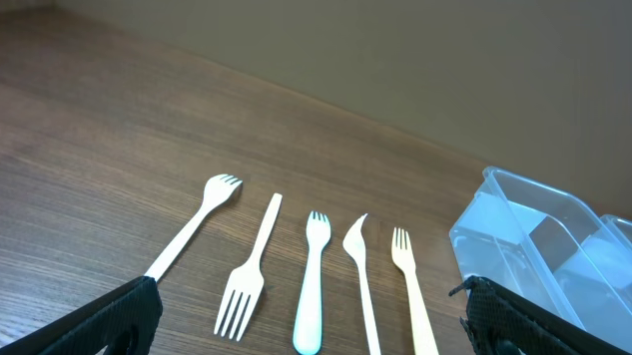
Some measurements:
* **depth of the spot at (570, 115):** 0.564 meters
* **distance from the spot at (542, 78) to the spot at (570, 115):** 0.092 meters
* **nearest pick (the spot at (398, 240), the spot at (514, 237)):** the spot at (514, 237)
